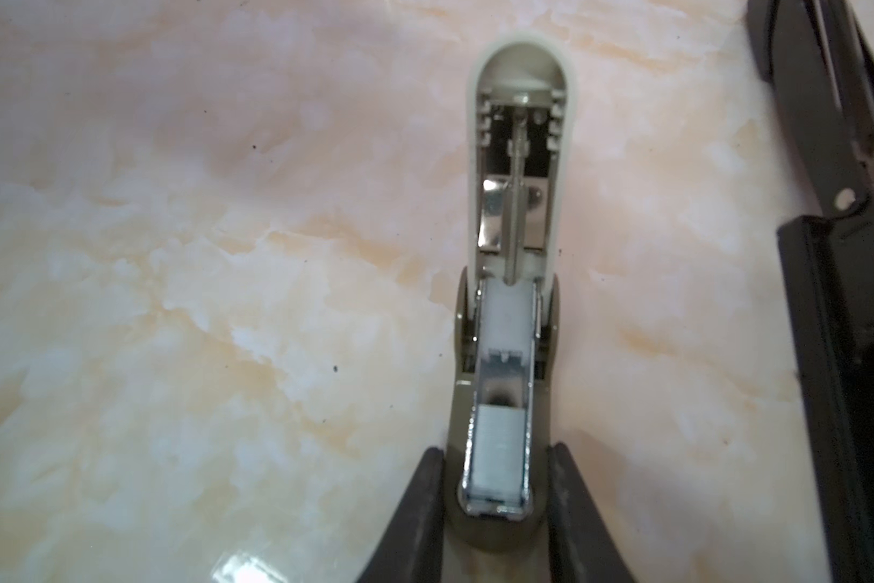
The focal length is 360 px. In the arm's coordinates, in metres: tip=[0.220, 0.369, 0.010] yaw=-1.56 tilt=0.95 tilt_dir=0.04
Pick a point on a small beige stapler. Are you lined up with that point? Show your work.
Small beige stapler: pixel (515, 173)
Going straight down, the gripper lands at: (487, 467)
Gap right in the picture ~ 0.008 m
Gap up in the picture ~ 0.053 m
Picture right, in the arm's axes = (cos(yaw), sin(yaw)) = (cos(-1.56), sin(-1.56)) = (0.011, -1.000)
Picture up, in the arm's axes = (-sin(yaw), cos(yaw)) = (1.000, 0.011)
Move = gap right * picture right + gap up * picture up = 0.008 * (0.011, -1.000) + 0.053 * (1.000, 0.011) = (0.053, -0.007) m
Target = tip + move = (0.220, 0.369) + (0.053, -0.007) = (0.273, 0.362) m
Length of the move = sqrt(0.053**2 + (-0.007)**2) = 0.053 m
Lined up (within 0.02 m)? 0.053 >= 0.02, so no
